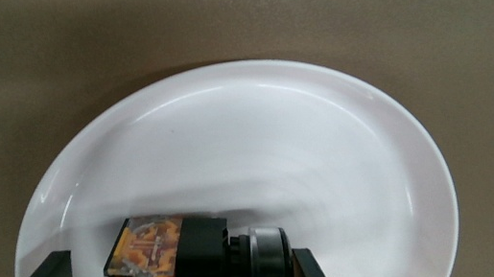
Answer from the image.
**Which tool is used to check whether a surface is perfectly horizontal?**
A spirit level

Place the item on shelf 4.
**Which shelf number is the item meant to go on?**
Shelf 4

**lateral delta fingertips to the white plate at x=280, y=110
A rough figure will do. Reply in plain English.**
40 mm to the right or so.

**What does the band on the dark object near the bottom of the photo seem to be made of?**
Shiny silver metal or metallic plastic

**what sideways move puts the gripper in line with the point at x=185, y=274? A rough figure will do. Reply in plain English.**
Just about 4 mm to the right.

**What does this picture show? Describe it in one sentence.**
A white plate sits on a brownish surface, with a small black object with an orange patterned part and a silver band at the bottom edge, between dark gripper fingers.

